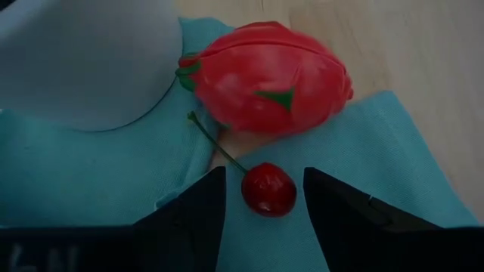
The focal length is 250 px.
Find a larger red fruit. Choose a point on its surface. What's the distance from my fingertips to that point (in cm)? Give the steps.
Where the fingertips would meet: at (266, 181), depth ≈ 11.0 cm
Larger red fruit: at (264, 79), depth ≈ 8.8 cm
Ahead = object depth - fingertip depth = 8.8 - 11.0 = -2.2 cm
Right of the fingertips ≈ -0.3 cm
Down from the fingertips ≈ -4.0 cm
Distance = √(ahead² + right² + down²) = √((-2.2)² + (-0.3)² + (-4.0)²) = 4.6 cm
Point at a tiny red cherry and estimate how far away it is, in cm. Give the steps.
Position in the image: (269, 188)
Edges: (248, 171), (289, 211)
Size in pixels = √((289 - 248)² + (211 - 171)²) = 57 px
True size ≈ 2.5 cm
Depth = focal length · true size / size in pixels = 250 · 2.5 / 57 = 11.0 cm
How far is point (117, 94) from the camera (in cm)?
10.7
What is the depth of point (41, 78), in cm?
7.9
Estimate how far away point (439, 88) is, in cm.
13.2
